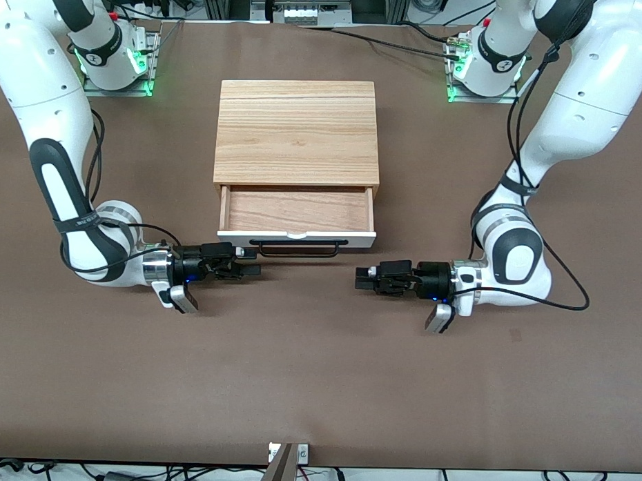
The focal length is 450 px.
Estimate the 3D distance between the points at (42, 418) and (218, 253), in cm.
56.2
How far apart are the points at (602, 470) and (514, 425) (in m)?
0.20
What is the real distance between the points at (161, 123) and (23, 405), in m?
0.77
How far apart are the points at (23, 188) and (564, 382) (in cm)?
140.3
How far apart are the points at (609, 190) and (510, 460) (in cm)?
72.7
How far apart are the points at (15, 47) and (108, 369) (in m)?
0.68
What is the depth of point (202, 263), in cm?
90.2
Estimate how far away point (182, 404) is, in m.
1.00
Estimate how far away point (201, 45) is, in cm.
132.0
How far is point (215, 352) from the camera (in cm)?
103.7
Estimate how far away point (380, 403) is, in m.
1.00
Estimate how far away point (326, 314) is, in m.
1.07
